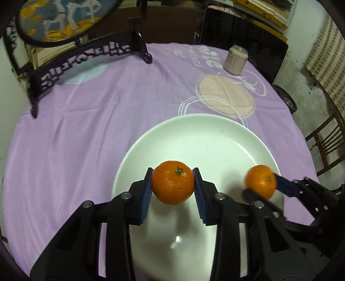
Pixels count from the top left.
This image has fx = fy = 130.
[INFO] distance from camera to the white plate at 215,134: 0.210 meters
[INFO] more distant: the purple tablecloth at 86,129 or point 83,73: point 83,73
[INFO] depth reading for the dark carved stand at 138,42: 0.309 meters
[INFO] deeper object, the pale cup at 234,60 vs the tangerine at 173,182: the pale cup
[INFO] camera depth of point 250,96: 0.303 meters
